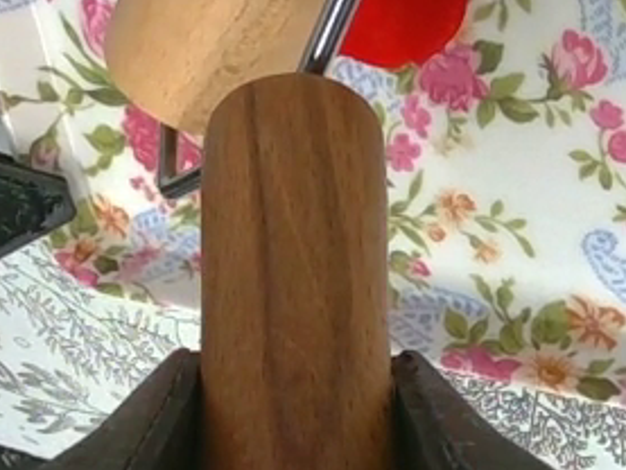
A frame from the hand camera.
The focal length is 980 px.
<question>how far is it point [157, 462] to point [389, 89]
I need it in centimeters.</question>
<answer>14.5 centimeters.</answer>
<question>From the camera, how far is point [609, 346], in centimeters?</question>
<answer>23.0 centimeters.</answer>
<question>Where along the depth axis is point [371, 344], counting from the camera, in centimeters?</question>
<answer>12.1 centimeters.</answer>
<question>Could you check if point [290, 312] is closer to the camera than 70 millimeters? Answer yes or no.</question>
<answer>No.</answer>
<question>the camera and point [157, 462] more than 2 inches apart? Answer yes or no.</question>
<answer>Yes.</answer>
